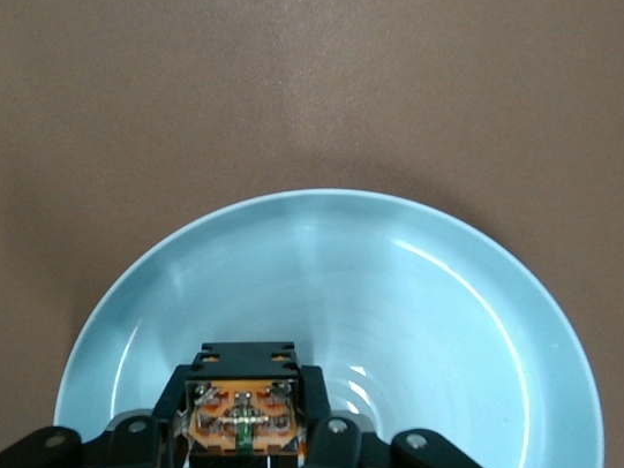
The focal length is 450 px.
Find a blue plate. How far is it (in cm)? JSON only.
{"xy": [429, 330], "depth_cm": 15.8}
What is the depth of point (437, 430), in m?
0.16
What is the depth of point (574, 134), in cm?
15.4
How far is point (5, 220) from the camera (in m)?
0.16
